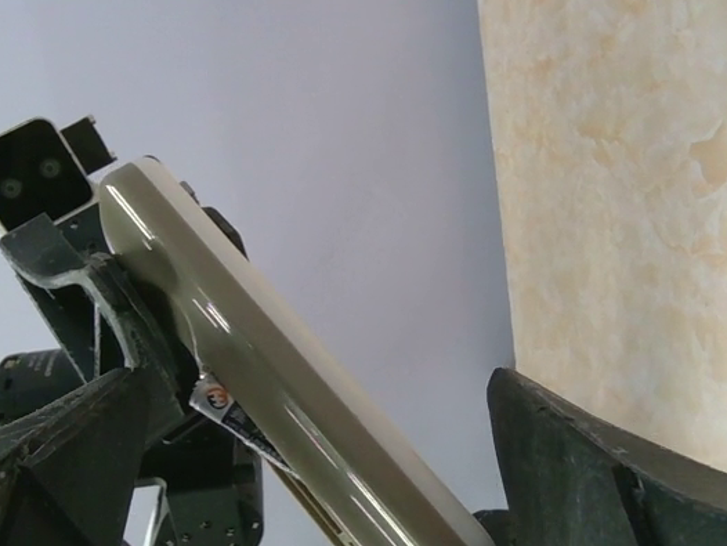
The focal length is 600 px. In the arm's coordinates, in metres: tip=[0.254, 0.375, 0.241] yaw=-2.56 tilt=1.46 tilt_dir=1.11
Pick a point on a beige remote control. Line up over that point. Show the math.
Beige remote control: pixel (201, 292)
Spot straight below the gripper: right of the image
Error right in the image ≈ -0.022 m
Error up in the image ≈ 0.016 m
Image right, in the arm's axes = (cos(yaw), sin(yaw)) = (cos(-2.56), sin(-2.56)) = (-0.836, -0.549)
Image up, in the arm's axes = (-sin(yaw), cos(yaw)) = (0.549, -0.836)
Move = error right · image right + error up · image up = -0.022 · (-0.836, -0.549) + 0.016 · (0.549, -0.836) = (0.027, -0.001) m
New position = tip + move = (0.254, 0.375) + (0.027, -0.001) = (0.281, 0.374) m
Length of the move = √(0.027² + (-0.001)²) = 0.027 m
Lined up to begin with (within 0.02 m)? 0.027 ≥ 0.02, so no
